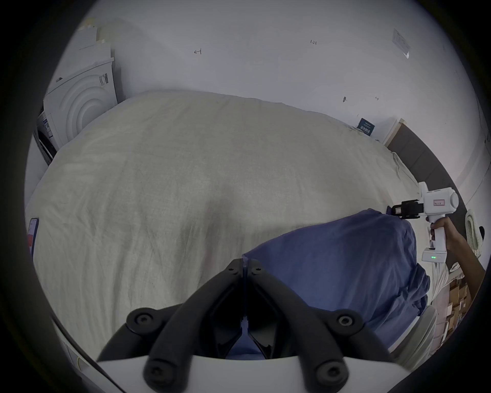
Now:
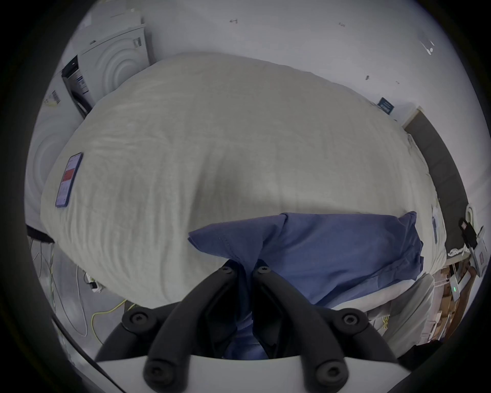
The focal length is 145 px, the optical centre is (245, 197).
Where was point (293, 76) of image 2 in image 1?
[258, 112]
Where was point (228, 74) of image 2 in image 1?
[176, 119]
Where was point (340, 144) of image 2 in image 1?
[313, 207]
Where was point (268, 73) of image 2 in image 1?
[226, 111]
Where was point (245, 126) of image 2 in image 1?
[169, 208]
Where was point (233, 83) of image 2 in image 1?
[176, 134]
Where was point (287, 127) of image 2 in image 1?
[230, 199]
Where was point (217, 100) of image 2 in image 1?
[147, 165]
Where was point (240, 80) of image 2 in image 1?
[186, 127]
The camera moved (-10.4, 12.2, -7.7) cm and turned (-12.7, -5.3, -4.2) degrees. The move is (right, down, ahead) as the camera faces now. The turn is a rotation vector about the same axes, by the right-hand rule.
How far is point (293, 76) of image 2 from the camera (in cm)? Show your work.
Match in image 1: (258, 112)
Lens distortion: too large to triangulate
Depth by eye ~ 53.4 cm
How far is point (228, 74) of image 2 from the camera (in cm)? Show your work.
Match in image 1: (176, 119)
Lens distortion: too large to triangulate
Depth by eye ~ 43.4 cm
